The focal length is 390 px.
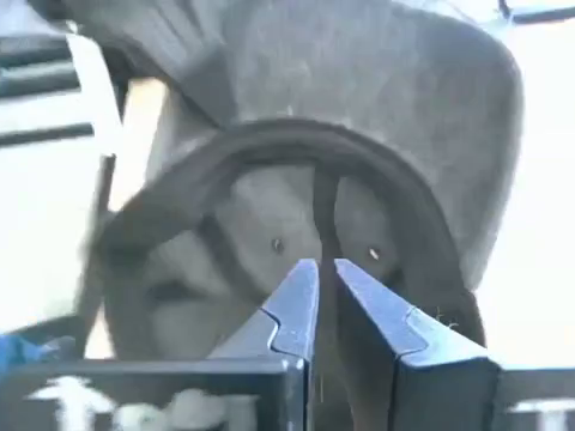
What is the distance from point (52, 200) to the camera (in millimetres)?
434

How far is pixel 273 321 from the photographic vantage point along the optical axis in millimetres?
69

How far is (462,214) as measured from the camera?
0.166 metres

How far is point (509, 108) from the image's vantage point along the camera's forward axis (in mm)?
167

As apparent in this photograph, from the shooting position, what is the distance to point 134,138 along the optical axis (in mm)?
452

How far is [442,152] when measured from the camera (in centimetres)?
17.4

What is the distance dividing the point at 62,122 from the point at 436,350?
1.743 ft

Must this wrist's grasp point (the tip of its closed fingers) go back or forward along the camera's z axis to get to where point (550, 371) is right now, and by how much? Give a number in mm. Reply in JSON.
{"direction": "back", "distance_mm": 74}

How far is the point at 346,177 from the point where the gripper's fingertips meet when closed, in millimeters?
92

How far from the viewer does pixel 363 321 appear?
0.077 meters

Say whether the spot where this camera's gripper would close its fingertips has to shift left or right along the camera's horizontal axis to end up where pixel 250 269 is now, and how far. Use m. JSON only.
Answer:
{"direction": "left", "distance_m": 0.031}

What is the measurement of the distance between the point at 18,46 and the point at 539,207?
650 mm

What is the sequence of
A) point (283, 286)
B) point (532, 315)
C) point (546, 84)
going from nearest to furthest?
point (283, 286) → point (532, 315) → point (546, 84)

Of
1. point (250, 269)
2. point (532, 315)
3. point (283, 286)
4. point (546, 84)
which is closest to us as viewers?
point (283, 286)

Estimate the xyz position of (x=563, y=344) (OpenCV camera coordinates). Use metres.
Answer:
(0.221, 0.103, 0.305)

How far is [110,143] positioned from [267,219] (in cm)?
33.0

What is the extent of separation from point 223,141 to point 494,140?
0.120m

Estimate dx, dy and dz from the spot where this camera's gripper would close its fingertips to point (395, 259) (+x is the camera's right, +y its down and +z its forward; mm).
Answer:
(38, 2, 71)

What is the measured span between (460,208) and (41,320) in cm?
38.9

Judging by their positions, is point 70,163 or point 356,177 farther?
point 70,163

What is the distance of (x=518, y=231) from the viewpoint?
1.138 feet

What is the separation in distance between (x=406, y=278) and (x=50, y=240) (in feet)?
1.266

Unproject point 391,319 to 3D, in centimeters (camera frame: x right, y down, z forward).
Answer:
(1.9, 1.9, 7.1)

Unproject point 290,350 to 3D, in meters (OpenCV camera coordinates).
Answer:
(0.000, 0.021, 0.060)

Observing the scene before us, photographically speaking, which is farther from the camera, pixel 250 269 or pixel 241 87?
pixel 250 269

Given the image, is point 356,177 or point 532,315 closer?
point 356,177

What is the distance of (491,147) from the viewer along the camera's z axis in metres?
0.168
